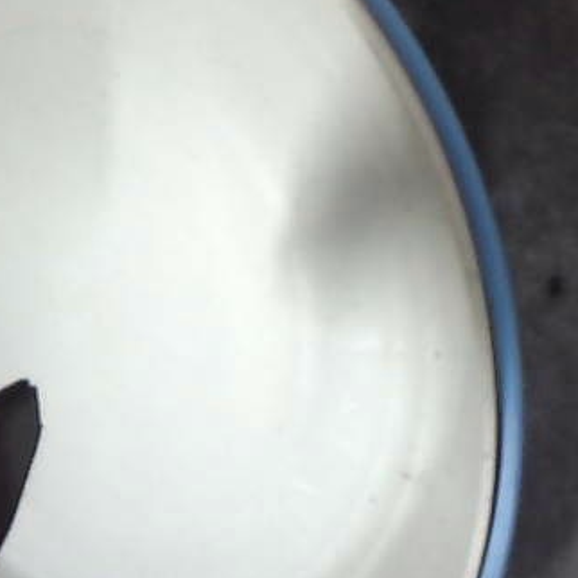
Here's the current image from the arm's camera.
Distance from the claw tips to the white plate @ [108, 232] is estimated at 8 cm.
